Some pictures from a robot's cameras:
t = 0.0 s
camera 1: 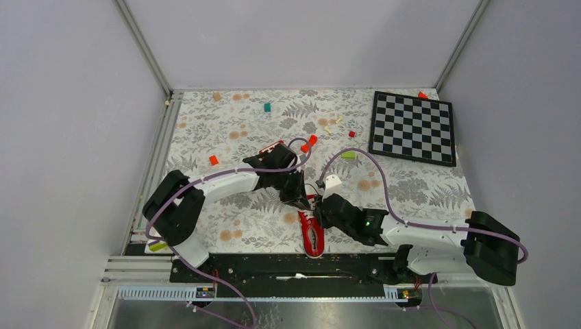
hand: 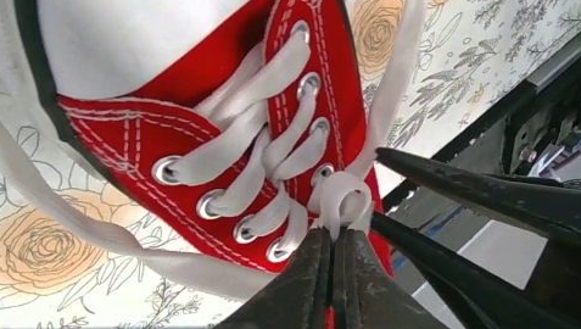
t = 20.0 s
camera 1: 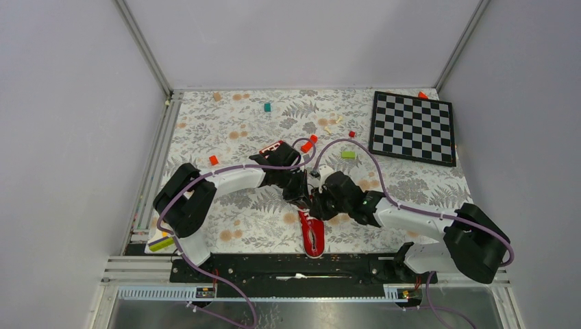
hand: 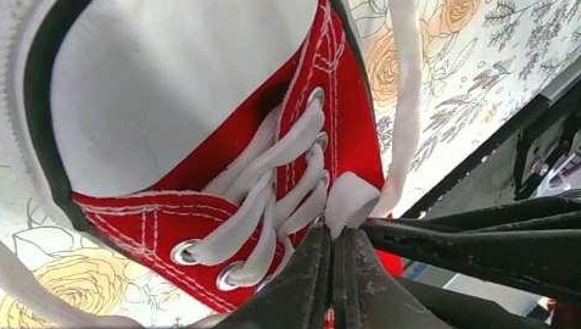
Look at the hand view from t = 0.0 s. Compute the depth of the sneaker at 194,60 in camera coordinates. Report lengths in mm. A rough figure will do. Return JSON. {"answer_mm": 119}
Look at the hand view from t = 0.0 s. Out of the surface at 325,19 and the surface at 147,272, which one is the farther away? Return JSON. {"answer": "surface at 147,272"}
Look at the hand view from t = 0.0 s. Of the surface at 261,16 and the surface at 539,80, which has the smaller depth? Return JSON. {"answer": "surface at 261,16"}
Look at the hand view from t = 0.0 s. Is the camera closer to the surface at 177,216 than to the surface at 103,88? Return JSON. {"answer": false}
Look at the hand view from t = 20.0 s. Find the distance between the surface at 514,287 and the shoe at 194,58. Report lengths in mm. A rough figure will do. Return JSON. {"answer_mm": 93}
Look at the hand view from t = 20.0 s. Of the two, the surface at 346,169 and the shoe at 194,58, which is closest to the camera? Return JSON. {"answer": "shoe at 194,58"}
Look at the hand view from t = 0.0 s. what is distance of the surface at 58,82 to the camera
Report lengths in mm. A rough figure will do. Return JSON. {"answer_mm": 109}
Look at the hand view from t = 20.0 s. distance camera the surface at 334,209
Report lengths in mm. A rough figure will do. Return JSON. {"answer_mm": 149}
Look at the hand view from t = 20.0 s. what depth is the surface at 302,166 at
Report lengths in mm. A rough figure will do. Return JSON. {"answer_mm": 142}
